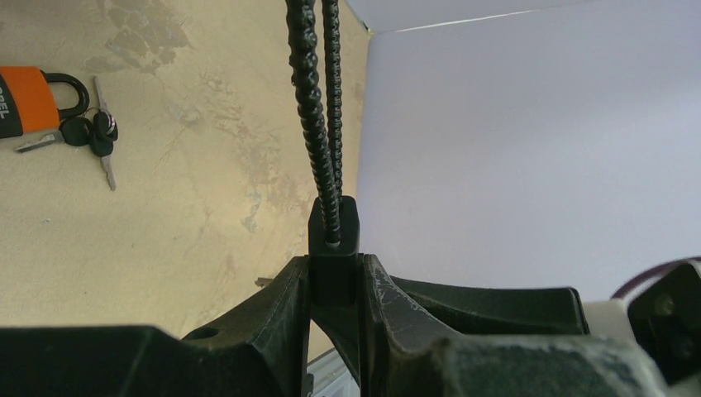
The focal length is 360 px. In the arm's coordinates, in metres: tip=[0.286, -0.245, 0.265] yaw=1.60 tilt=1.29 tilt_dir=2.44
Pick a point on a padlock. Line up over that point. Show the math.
Padlock: at (30, 112)
Where the gripper would land: (8, 230)
Gap right in the picture: about 0.002 m
Gap up in the picture: about 0.081 m
Picture right, in the arm's axes = (cos(yaw), sin(yaw)) = (cos(1.60), sin(1.60)) = (-0.029, 1.000)
Picture up, in the arm's axes = (-sin(yaw), cos(yaw)) = (-1.000, -0.029)
Move = gap right * picture right + gap up * picture up = 0.002 * (-0.029, 1.000) + 0.081 * (-1.000, -0.029) = (-0.081, 0.000) m
Goal = tip + move = (0.286, -0.245) + (-0.081, 0.000) = (0.205, -0.245) m
Length of the move = sqrt((-0.081)^2 + 0.000^2) = 0.081 m
Lined up before the move (within 0.02 m)? 0.081 >= 0.02, so no
